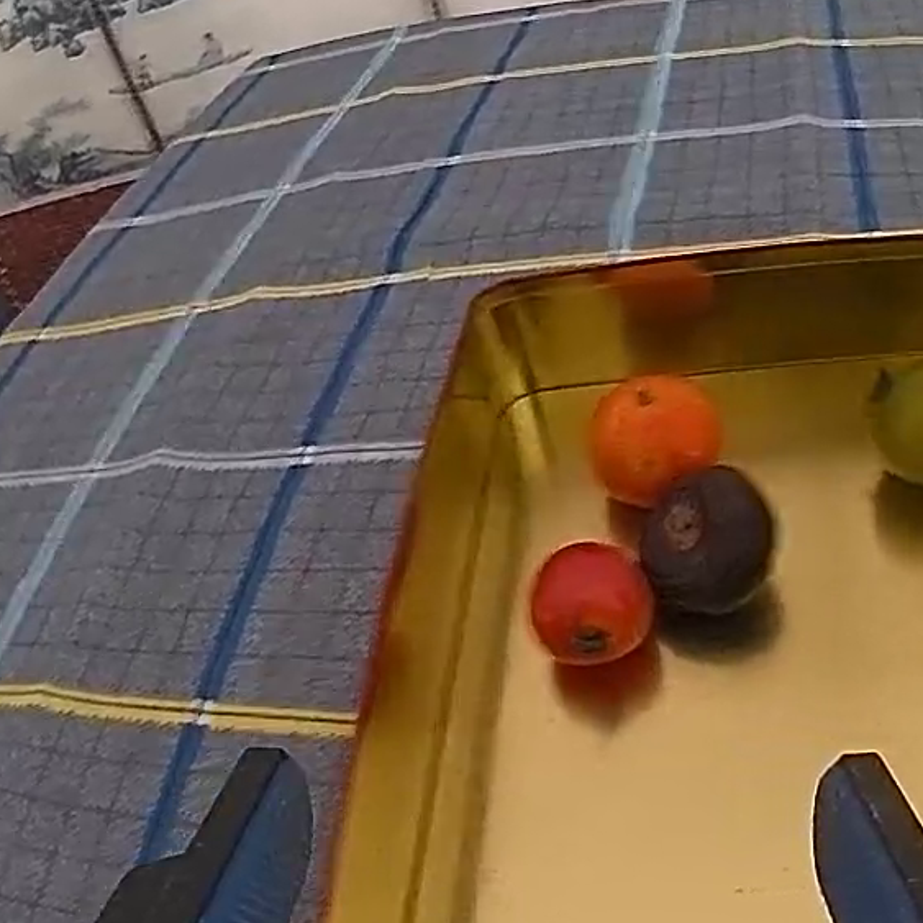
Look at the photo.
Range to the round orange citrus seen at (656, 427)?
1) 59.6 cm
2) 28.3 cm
2
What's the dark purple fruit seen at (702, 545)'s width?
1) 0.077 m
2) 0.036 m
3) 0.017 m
2
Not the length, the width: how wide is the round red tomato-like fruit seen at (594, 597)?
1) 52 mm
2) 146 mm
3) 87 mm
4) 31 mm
4
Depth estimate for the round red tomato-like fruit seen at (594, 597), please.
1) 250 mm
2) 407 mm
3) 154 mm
1
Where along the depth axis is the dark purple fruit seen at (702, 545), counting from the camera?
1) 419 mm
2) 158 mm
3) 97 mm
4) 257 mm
4
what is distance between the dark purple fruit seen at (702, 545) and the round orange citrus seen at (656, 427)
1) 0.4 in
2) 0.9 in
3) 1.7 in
3
